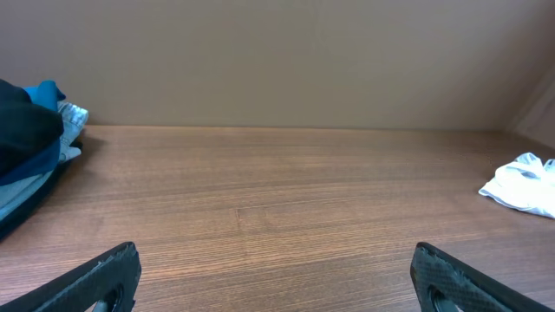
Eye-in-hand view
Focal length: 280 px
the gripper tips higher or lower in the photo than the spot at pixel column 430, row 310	higher
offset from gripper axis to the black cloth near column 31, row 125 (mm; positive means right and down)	(-288, 38)
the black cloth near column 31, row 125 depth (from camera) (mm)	325
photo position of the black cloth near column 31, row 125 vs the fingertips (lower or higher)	higher
